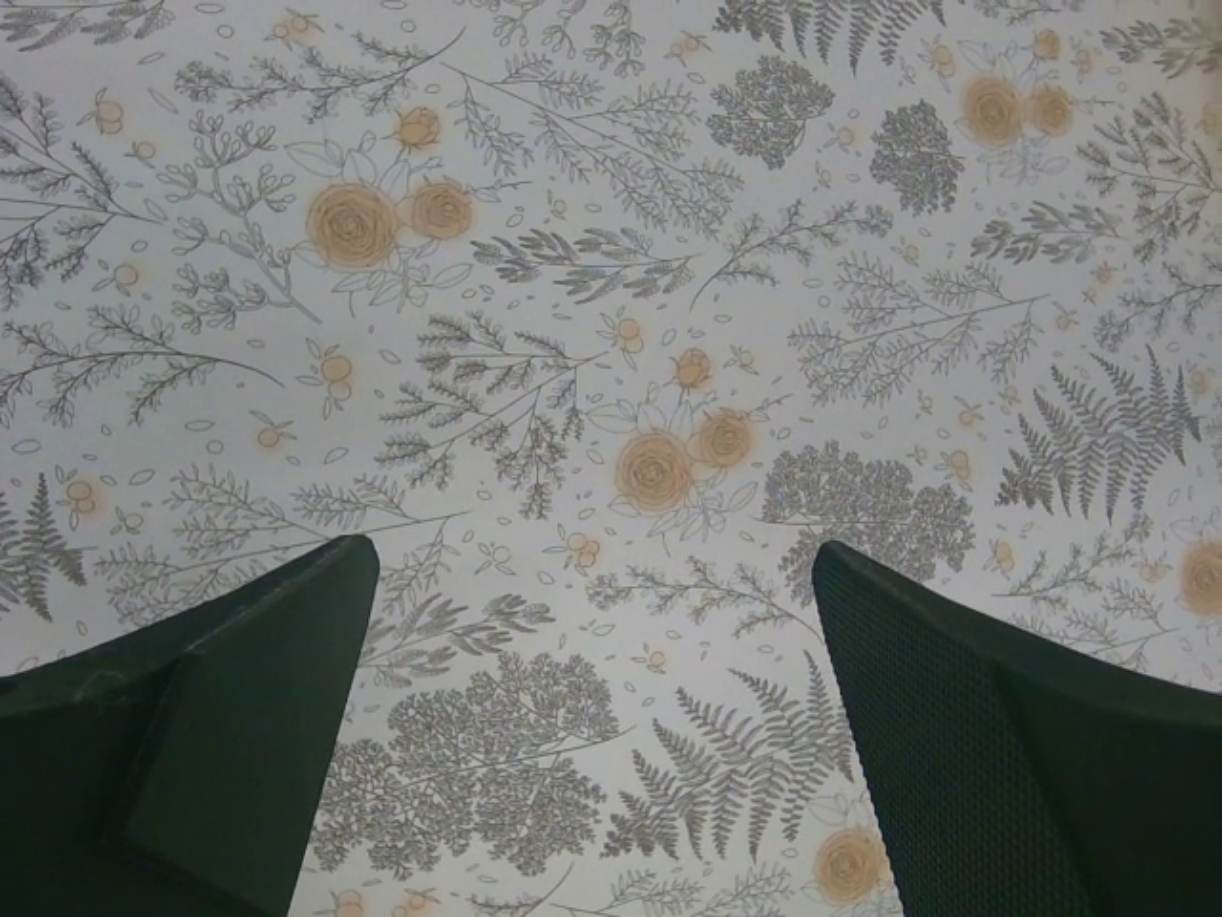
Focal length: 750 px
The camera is 354mm above the table.
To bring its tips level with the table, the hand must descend 209mm.
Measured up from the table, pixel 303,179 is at 0mm.
